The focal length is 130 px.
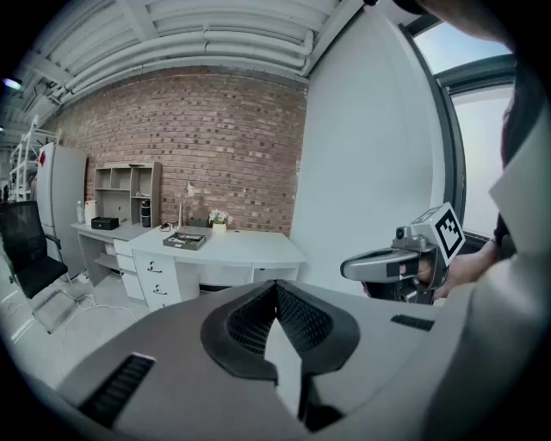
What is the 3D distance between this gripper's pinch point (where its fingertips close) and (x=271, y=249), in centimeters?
87.5

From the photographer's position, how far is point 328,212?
0.899 metres

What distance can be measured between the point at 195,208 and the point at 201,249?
57.7 cm

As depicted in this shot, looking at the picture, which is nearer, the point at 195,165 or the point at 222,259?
the point at 222,259

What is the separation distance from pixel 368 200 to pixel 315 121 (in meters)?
0.975

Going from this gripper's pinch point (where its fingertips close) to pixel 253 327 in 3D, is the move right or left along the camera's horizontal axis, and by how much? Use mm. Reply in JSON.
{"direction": "left", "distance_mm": 21}

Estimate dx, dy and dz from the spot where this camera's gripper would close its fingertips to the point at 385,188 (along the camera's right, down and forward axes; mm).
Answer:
(536, -201, 402)

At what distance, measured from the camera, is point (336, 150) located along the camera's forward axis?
2.737 feet

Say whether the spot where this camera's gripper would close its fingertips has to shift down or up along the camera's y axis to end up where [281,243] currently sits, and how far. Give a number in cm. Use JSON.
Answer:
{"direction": "down", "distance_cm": 16.6}

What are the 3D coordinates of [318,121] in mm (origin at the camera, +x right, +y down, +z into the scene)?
(423, -912, 1012)

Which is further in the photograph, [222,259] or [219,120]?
[219,120]

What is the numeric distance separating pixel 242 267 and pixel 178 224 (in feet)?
2.572

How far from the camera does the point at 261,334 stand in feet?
0.250

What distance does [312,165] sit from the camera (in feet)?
3.674

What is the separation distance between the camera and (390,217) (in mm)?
484

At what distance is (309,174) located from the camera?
1.154m

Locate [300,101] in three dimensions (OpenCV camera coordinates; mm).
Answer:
(313, -1350, 1178)

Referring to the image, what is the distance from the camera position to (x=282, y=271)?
42.25 inches

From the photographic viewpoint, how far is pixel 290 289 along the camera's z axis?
0.276ft

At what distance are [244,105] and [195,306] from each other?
5.213 ft

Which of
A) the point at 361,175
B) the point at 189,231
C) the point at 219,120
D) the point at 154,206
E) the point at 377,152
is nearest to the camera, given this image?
the point at 377,152

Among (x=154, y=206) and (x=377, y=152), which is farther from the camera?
(x=154, y=206)

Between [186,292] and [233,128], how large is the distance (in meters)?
1.529

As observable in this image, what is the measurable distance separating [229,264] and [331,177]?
0.910 m

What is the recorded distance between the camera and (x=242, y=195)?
124.0cm

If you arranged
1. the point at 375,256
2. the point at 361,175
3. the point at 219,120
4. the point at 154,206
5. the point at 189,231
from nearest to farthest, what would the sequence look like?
the point at 375,256
the point at 361,175
the point at 189,231
the point at 154,206
the point at 219,120

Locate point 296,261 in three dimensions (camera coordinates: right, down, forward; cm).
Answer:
(15.4, 29.1, 84.5)
